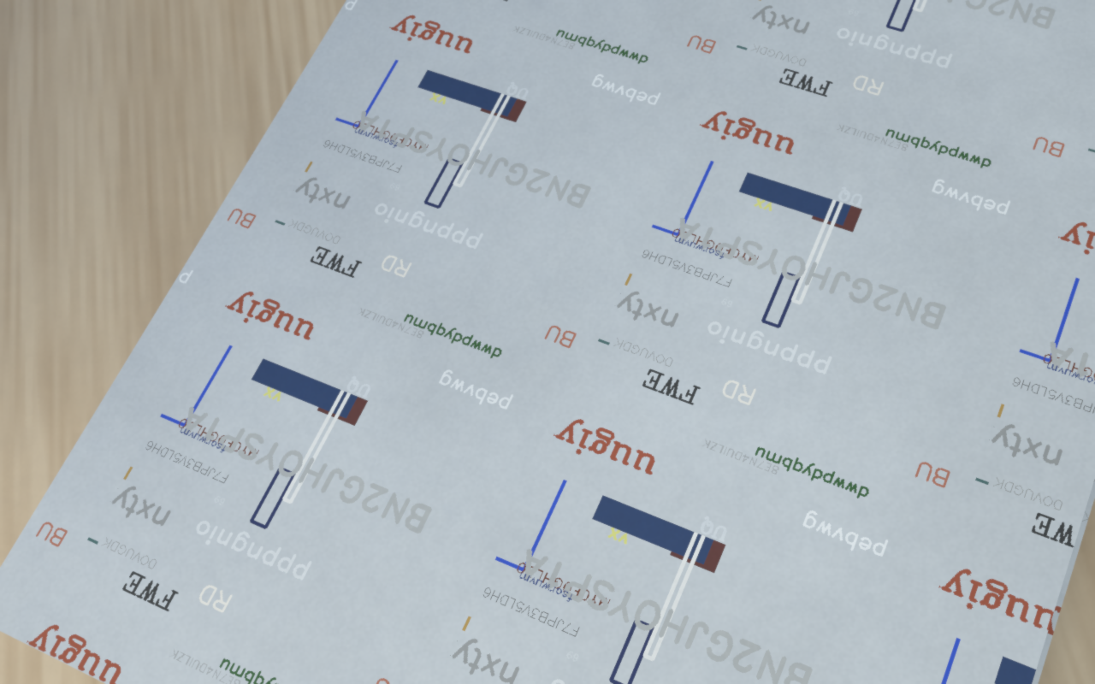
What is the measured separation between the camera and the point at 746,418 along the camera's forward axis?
0.218 metres

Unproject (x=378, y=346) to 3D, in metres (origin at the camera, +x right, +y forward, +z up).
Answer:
(-0.030, 0.231, -0.001)

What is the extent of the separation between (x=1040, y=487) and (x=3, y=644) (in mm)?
192

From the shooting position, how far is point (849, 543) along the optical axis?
0.207 meters

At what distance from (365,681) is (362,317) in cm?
6.5

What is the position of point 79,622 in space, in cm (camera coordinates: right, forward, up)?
(-7.9, 21.6, -4.7)

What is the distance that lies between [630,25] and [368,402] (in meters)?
0.092

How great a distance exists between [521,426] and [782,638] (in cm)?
5.6

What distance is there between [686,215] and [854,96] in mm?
40

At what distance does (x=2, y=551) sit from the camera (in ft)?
0.834

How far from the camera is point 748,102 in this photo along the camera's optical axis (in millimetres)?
243

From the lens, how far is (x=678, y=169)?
0.239 metres

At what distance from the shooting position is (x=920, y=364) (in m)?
0.218

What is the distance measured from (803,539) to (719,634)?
0.021 m

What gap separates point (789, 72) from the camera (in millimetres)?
245

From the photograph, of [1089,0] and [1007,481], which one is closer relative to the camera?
[1007,481]

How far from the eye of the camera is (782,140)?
0.784ft

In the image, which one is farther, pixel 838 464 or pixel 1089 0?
pixel 1089 0

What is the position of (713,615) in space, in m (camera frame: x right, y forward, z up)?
(0.026, 0.205, -0.044)

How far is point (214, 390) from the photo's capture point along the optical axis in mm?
231
